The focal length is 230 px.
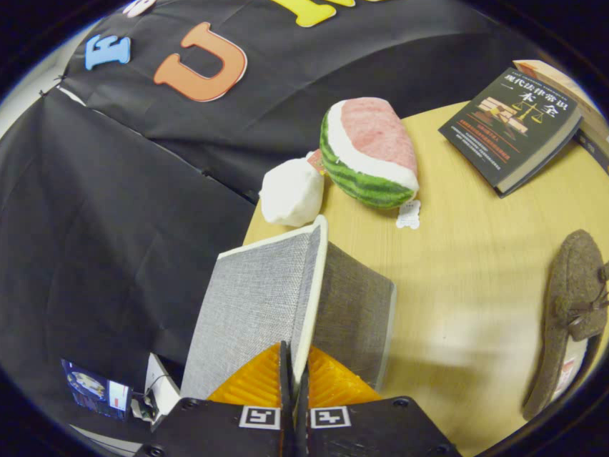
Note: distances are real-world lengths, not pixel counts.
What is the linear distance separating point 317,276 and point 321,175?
35.2cm

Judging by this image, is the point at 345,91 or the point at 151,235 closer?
the point at 345,91

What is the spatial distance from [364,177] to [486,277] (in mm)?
221

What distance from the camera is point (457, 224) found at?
0.271 metres

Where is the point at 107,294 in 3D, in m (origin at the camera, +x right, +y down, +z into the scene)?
(-0.799, 0.285, 0.631)

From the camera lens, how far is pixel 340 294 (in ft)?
0.561

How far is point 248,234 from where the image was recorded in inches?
27.05

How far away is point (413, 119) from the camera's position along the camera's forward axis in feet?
1.436

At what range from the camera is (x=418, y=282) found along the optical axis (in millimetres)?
271

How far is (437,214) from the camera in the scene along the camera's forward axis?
30.1cm

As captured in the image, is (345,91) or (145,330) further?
(145,330)

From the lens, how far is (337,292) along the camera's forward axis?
0.549 ft

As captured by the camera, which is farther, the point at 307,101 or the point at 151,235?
the point at 151,235

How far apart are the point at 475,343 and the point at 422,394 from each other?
9.2 cm

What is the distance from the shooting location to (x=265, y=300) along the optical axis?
6.78 inches

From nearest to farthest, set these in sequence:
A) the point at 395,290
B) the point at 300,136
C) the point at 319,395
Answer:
the point at 319,395 → the point at 395,290 → the point at 300,136

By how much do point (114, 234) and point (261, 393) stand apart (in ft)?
3.123

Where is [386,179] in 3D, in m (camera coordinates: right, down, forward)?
(0.108, -0.076, 0.286)

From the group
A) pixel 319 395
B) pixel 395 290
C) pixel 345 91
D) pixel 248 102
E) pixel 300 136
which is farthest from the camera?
pixel 300 136

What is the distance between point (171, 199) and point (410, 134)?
0.889 m

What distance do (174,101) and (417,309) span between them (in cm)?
95.8

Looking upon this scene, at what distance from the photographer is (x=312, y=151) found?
74.6 cm

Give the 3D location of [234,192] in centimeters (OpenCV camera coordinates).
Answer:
(-32.1, -19.4, 102.7)
